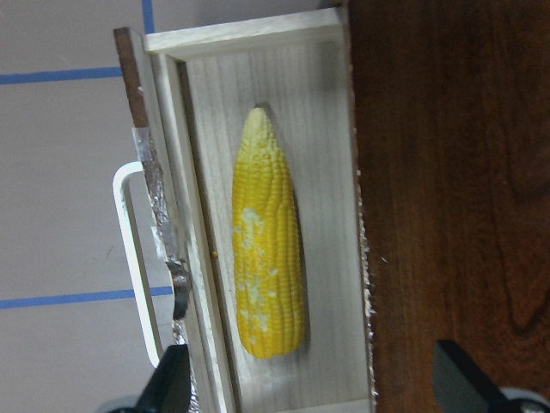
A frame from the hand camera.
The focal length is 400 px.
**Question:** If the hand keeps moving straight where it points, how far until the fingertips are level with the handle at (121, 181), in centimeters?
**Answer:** 13.1

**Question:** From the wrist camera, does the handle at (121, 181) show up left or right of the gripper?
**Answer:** left

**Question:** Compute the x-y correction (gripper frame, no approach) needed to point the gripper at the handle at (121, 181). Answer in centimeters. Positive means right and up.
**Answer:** [-12.5, 6.2]

